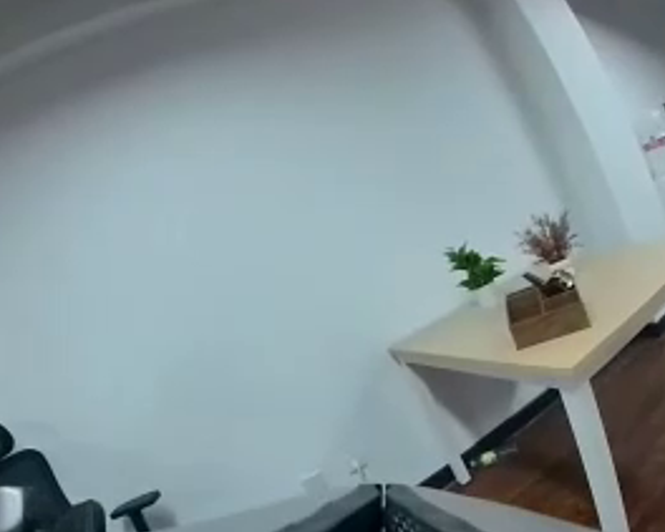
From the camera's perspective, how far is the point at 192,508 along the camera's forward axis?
1.32 metres

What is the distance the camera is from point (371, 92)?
1.78 meters

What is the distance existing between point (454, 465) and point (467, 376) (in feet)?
1.36

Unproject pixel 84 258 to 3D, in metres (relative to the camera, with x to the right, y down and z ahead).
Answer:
(-0.971, -0.042, 1.390)

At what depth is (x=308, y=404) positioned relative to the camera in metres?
1.49

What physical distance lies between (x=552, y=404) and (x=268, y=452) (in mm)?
1453

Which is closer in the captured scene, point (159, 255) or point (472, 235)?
point (159, 255)

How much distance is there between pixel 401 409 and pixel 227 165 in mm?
1280

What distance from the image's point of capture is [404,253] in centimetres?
168.5

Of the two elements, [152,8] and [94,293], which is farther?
[152,8]

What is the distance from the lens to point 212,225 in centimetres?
152.0

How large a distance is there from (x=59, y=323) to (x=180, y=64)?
1190 mm

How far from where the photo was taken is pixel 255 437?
1422 millimetres

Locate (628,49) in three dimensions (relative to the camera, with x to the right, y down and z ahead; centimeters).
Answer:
(246.4, -195.4, 247.5)

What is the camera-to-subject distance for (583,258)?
4.600 ft

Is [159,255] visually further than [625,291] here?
Yes

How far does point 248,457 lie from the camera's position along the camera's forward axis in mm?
1400

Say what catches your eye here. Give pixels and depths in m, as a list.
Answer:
- table [598, 313]: 0.810 m
